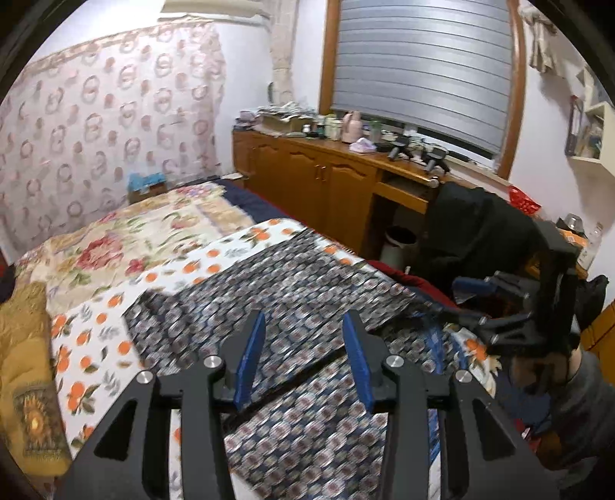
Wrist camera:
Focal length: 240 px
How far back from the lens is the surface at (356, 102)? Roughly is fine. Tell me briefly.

Roughly 1540 mm.

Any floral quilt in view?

Yes

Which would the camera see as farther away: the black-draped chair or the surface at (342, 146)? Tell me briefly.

The surface at (342, 146) is the farther one.

